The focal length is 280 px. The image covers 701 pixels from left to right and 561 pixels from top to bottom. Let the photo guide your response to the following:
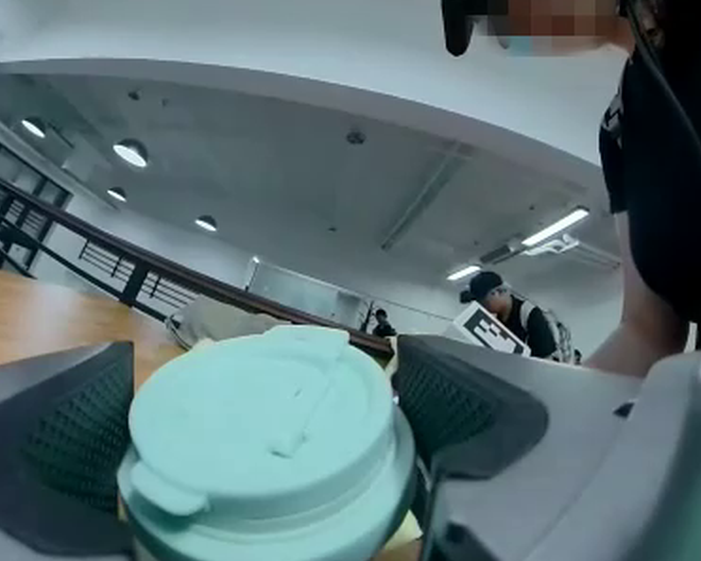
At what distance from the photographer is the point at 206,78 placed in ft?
4.280

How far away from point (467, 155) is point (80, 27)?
4549mm

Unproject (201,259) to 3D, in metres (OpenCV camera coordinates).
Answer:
(-3.187, -0.338, 5.627)

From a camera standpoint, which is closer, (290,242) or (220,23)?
(220,23)

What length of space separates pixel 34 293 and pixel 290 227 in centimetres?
587.1

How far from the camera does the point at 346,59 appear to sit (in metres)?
1.325

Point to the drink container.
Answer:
(265, 446)

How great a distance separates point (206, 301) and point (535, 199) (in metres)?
4.468

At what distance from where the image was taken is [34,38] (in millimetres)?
1061

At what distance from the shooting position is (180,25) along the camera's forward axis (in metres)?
1.249

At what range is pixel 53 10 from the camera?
3.603 feet

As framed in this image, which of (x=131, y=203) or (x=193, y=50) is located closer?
(x=193, y=50)

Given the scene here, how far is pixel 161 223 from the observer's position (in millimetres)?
5511

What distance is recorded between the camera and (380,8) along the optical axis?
56.94 inches

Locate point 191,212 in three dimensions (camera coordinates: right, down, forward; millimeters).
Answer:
(-3556, -1428, 5633)

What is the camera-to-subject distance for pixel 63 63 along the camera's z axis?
1.116 meters

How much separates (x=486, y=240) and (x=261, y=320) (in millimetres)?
5330

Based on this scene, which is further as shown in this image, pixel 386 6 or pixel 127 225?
pixel 127 225
